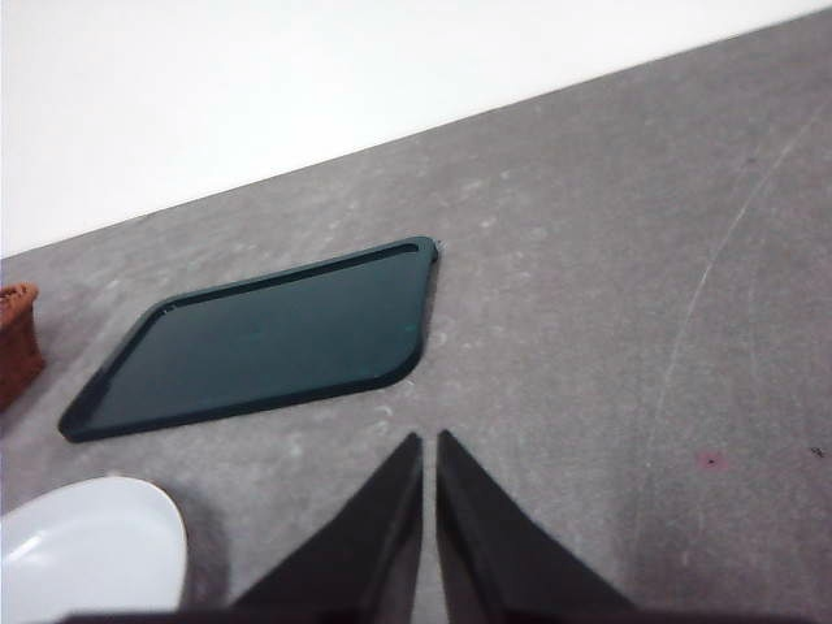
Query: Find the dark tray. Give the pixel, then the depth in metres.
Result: (261, 341), 0.419 m
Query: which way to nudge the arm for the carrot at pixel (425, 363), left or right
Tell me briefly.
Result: I don't see any carrot in this image.
